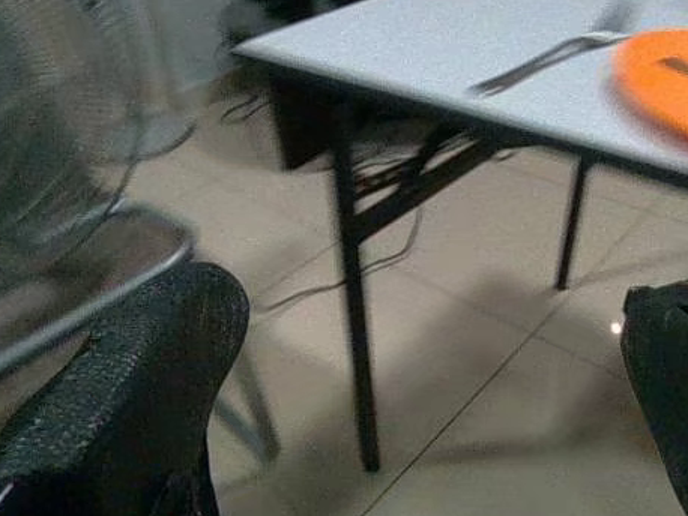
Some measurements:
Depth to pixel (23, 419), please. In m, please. I'd estimate 0.063 metres.
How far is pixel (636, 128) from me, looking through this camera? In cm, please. Its depth is about 39.2 centimetres.
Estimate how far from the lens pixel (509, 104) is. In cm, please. 44.7 centimetres.
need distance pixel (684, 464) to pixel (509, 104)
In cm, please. 40.1 centimetres or so.
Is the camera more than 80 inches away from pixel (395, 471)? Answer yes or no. no
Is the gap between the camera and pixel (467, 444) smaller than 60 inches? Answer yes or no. yes
